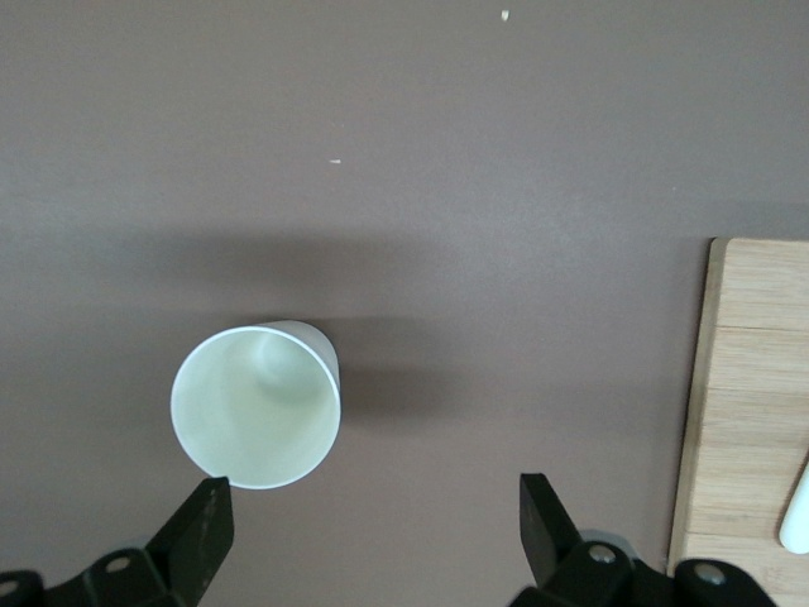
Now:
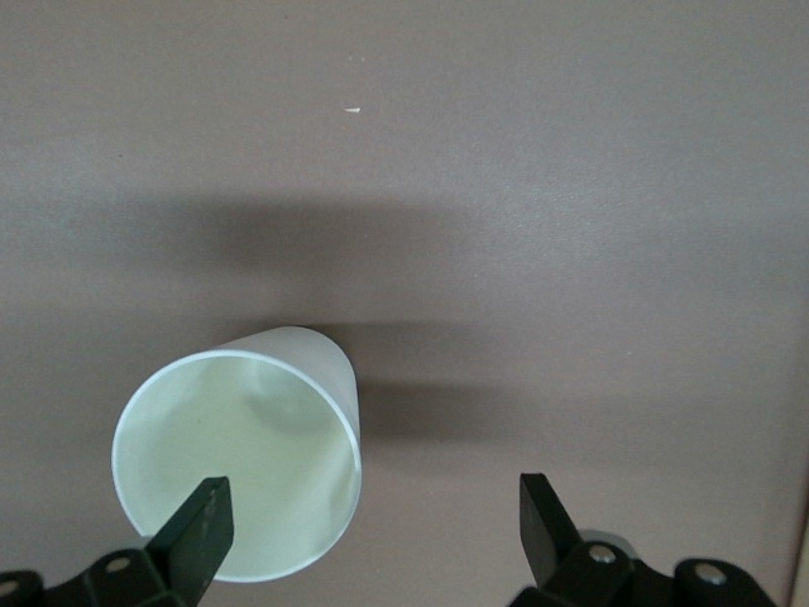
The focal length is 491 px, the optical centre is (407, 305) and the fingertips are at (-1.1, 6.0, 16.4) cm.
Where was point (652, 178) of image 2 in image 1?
[554, 210]
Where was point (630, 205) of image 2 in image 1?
[538, 229]
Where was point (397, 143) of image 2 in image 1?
[368, 185]
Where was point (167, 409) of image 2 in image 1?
[203, 375]
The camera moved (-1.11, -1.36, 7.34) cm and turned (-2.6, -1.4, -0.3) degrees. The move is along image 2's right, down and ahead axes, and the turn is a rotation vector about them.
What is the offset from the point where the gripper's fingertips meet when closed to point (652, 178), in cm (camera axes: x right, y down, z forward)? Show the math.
Same point in image 1: (554, 210)
Lens distortion: small
Without the rotation = (554, 210) rotated by (2.6, 1.4, 0.3) degrees = (569, 187)
Shift in x = 569 - 652 = -83 px
Pixels from centre = 569 - 407 = 162 px
Depth = (focal length · move right - pixels from centre · move ahead) / shift = (491 · (-1.11) - 162 · 7.34) / (-83) = (-545.01 - 1189.08) / (-83) = -1734.09 / (-83) = 20.9 cm
Right of the camera = (x - centre x) · depth / focal length = (652 - 407) · 20.9 / 491 = 10.4 cm
Down from the camera = (y - centre y) · depth / focal length = (178 - 305) · 20.9 / 491 = -5.4 cm
From the fingertips = (right, down, depth) - fingertips = (10.4, -5.4, 20.9) - (-1.1, 6.0, 16.4) = (11.5, -11.4, 4.5) cm
Would the fingertips close on that exact spot? no
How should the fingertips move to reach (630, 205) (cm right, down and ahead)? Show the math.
Same point in image 1: (538, 229)
Lens distortion: small
Without the rotation = (538, 229) rotated by (2.6, 1.4, 0.3) degrees = (553, 206)
Shift in x = 553 - 630 = -77 px
Pixels from centre = 553 - 407 = 146 px
Depth = (focal length · move right - pixels from centre · move ahead) / shift = (491 · (-1.11) - 146 · 7.34) / (-77) = (-545.01 - 1071.64) / (-77) = -1616.65 / (-77) = 21.0 cm
Right of the camera = (x - centre x) · depth / focal length = (630 - 407) · 21.0 / 491 = 9.5 cm
Down from the camera = (y - centre y) · depth / focal length = (205 - 305) · 21.0 / 491 = -4.3 cm
From the fingertips = (right, down, depth) - fingertips = (9.5, -4.3, 21.0) - (-1.1, 6.0, 16.4) = (10.6, -10.3, 4.6) cm
Would the fingertips close on that exact spot? no
